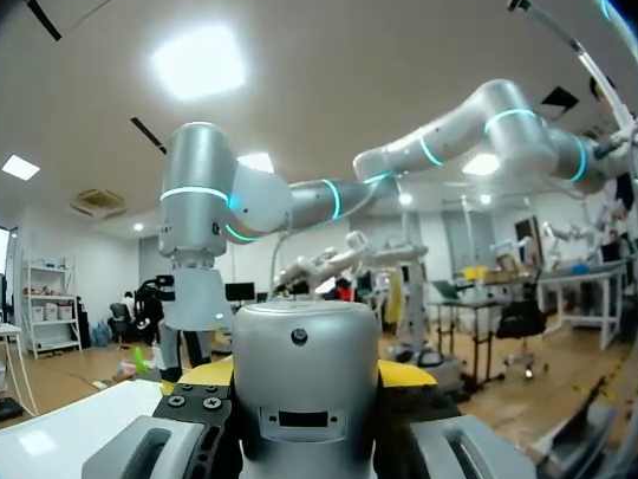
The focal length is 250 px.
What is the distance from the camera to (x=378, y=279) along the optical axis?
5.151m

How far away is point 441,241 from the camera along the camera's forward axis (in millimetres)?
5073

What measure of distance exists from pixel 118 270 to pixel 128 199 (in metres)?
2.191

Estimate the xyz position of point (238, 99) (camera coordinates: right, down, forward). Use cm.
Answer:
(-71.8, -127.8, 193.6)

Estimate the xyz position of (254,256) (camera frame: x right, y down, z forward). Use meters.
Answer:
(-1.327, 0.336, 5.048)

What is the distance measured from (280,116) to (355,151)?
1.182m

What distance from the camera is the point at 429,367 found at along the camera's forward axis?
1.540 metres

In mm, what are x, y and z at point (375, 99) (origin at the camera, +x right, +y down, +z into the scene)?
(552, -1368, 2136)

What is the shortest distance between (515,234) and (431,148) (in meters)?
5.765

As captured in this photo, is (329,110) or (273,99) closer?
(273,99)

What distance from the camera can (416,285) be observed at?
1.992 metres

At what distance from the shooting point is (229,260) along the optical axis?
4.997 m

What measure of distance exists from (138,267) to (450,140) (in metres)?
6.256

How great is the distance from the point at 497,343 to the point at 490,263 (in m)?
2.314

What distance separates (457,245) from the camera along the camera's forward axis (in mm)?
4784

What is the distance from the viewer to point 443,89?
1.890 metres

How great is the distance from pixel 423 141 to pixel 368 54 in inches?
65.55

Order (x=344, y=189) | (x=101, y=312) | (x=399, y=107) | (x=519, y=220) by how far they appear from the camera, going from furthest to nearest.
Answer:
(x=519, y=220) → (x=101, y=312) → (x=399, y=107) → (x=344, y=189)

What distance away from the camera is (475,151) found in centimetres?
301.7

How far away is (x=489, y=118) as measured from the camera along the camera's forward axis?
0.343 metres

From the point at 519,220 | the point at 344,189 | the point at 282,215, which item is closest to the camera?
the point at 282,215

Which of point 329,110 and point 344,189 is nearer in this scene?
point 344,189

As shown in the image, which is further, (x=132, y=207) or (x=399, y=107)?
(x=132, y=207)
